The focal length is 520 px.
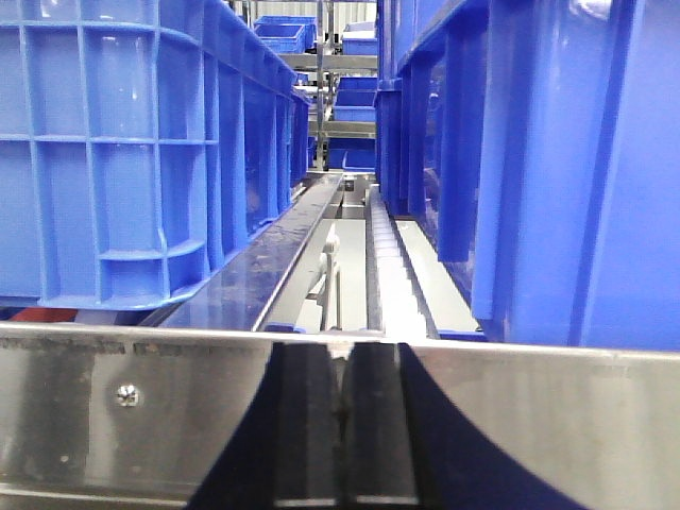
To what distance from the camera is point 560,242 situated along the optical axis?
0.690ft

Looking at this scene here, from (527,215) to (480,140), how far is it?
10.0 cm

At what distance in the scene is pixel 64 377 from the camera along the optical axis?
20.6cm

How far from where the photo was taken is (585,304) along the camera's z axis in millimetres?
212

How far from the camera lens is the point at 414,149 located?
1.755ft

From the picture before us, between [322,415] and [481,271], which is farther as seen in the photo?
[481,271]

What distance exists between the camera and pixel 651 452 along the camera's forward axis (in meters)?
0.194

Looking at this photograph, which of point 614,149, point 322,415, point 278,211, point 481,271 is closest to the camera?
point 322,415

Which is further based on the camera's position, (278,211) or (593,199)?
(278,211)

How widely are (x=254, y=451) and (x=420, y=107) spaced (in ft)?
1.455

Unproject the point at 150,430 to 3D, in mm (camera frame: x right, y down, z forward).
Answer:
(-72, 74, 201)

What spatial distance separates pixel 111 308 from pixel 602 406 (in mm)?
218

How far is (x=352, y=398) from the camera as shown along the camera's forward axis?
8.9cm

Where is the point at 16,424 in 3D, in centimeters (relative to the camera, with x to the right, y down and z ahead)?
(-12.6, 7.3, 20.4)

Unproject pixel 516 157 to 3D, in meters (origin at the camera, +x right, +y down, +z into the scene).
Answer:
(0.070, -0.032, 0.205)

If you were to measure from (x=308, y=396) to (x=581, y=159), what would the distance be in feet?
0.519

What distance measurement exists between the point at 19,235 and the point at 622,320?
10.66 inches

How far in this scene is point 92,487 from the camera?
0.666ft

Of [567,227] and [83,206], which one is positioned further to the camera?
[83,206]

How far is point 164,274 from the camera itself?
261 millimetres

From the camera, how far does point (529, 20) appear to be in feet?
0.632

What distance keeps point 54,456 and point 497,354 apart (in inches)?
6.99

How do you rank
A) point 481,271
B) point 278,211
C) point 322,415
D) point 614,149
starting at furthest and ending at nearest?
point 278,211 → point 481,271 → point 614,149 → point 322,415
